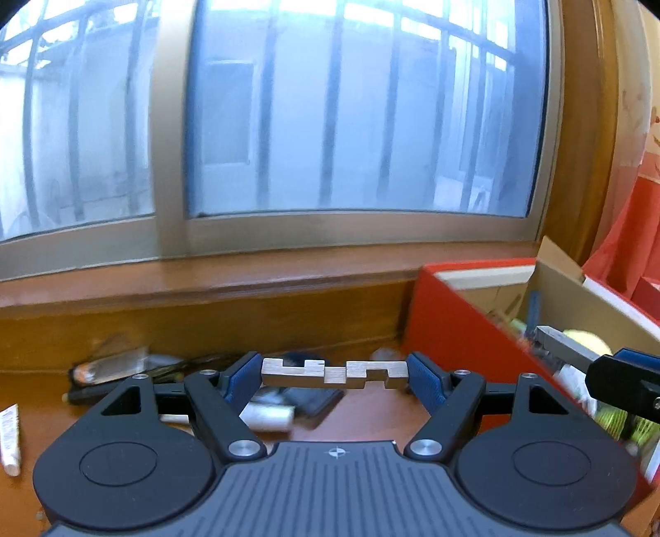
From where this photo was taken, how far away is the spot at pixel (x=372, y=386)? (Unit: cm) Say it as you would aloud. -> Thirty-three centimetres
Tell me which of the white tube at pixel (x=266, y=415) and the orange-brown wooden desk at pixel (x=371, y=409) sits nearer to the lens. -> The white tube
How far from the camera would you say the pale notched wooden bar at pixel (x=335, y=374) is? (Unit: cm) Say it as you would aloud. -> Fourteen centimetres
